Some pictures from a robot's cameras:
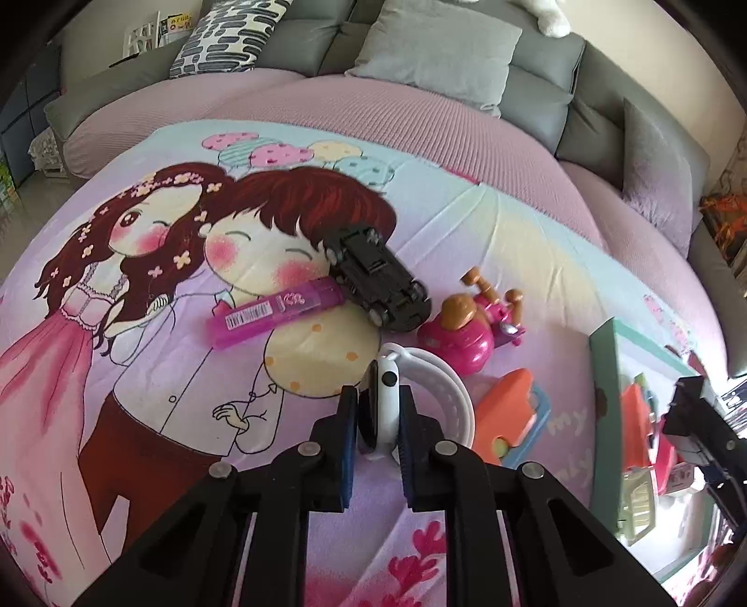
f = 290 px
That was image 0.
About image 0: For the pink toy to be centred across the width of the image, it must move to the right.
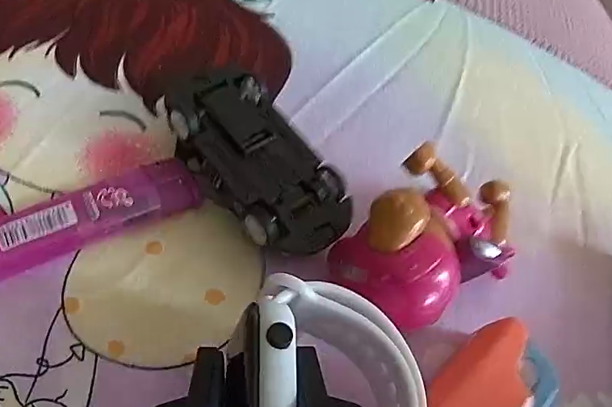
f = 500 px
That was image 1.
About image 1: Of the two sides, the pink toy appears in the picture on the left.
